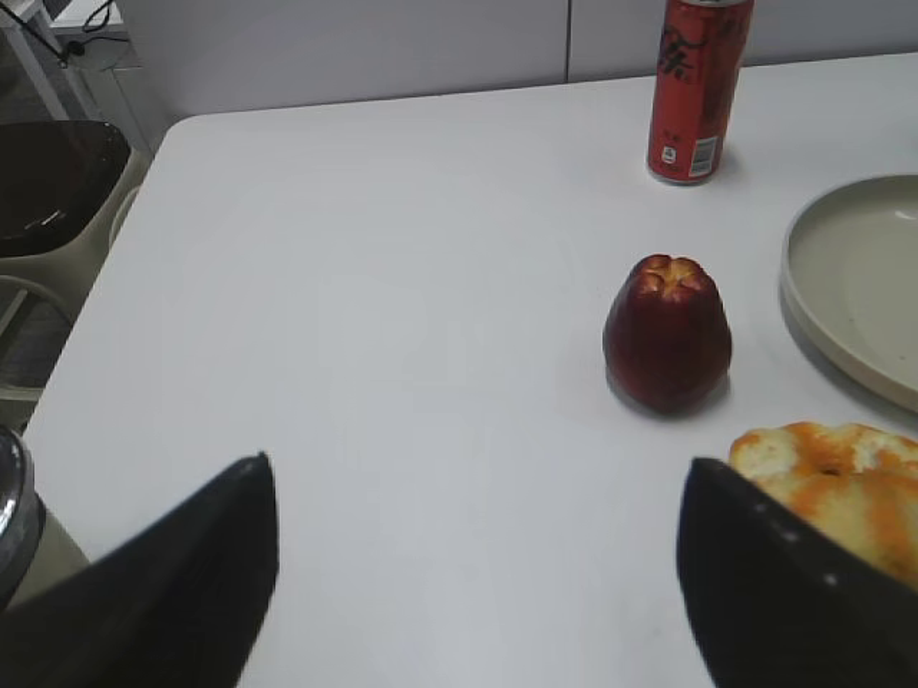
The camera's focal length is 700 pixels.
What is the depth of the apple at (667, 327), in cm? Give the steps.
Real span ≈ 9.0 cm
Endpoints: (667, 255), (667, 416)
Span in pixels = 416 − 255 = 161 px
Distance from the camera = focal length × real span ÷ span in pixels = 700 × 9.0 ÷ 161 = 39.1 cm
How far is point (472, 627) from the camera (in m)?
0.333
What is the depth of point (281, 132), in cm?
65.0
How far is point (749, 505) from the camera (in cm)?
9.8
